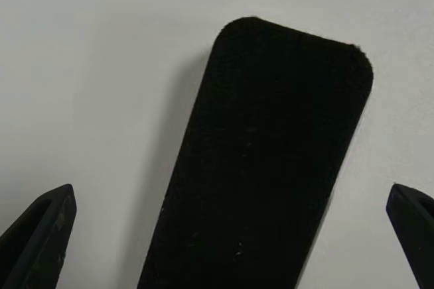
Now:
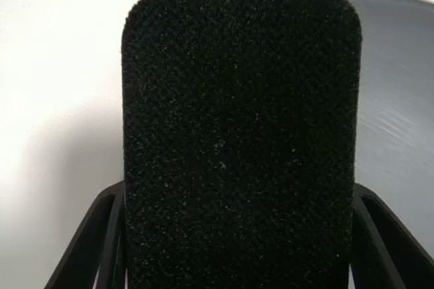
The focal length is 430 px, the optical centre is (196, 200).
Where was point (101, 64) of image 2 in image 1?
out of view
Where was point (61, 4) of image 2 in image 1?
out of view
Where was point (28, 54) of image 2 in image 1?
out of view
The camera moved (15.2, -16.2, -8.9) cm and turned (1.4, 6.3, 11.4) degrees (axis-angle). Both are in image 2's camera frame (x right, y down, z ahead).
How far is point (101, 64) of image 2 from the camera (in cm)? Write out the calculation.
Same point in image 1: out of view, so can't triangulate
Depth by eye ~ 23.7 cm
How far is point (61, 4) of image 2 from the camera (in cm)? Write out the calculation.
Same point in image 1: out of view, so can't triangulate
Depth by eye ~ 23.4 cm
